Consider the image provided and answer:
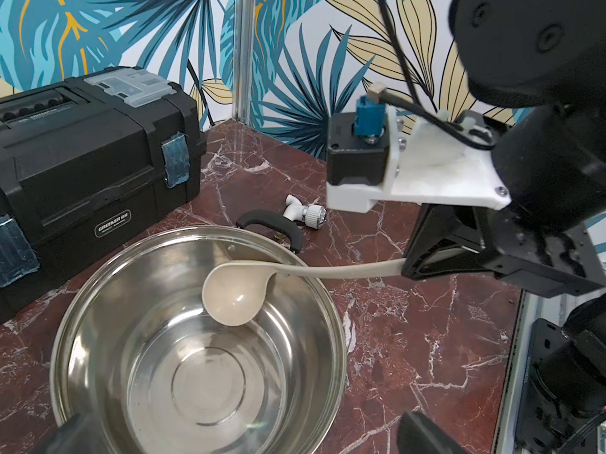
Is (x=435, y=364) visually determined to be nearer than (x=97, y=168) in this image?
No

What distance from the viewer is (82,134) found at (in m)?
0.357

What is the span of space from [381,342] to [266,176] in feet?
1.271

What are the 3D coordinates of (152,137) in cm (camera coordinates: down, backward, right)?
(-11.9, -42.3, -21.4)

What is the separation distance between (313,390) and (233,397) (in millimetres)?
104

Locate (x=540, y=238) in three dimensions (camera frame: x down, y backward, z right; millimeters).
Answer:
(7, -189, 120)

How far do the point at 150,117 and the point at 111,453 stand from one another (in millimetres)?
382

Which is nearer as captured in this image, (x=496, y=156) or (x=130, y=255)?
(x=496, y=156)

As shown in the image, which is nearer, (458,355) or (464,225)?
(464,225)

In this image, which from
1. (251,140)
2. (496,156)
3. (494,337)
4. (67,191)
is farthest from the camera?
(251,140)

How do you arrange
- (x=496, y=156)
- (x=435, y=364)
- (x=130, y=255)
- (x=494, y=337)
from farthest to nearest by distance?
(x=494, y=337) > (x=435, y=364) > (x=130, y=255) > (x=496, y=156)

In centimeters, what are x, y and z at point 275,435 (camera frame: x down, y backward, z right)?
(20.9, -32.5, -3.1)

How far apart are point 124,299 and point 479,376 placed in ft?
1.473

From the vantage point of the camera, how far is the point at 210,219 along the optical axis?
1.814 ft

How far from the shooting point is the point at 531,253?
18.0 cm

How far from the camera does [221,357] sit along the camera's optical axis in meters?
0.378

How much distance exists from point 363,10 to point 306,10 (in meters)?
0.124

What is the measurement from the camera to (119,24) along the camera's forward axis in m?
0.525

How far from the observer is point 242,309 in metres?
0.382

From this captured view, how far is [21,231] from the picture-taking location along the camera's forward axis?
0.304m

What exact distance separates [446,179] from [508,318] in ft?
1.428

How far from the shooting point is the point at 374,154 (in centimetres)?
17.4

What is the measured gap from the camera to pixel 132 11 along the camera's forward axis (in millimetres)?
538
